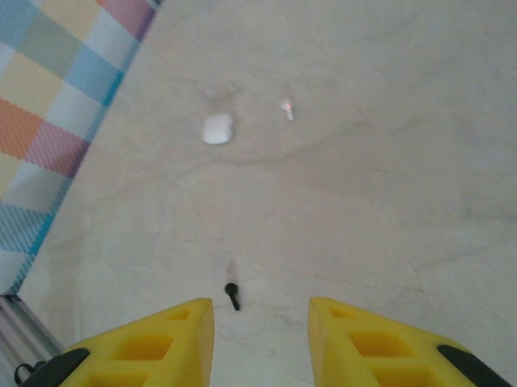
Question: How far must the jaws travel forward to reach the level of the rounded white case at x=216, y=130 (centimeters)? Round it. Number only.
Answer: 37

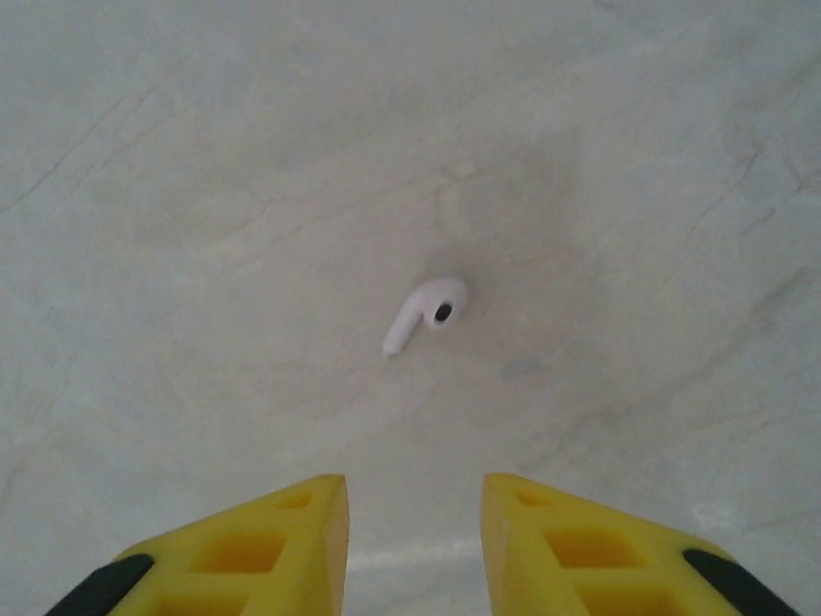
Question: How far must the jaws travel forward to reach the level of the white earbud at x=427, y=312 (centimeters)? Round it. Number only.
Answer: 7

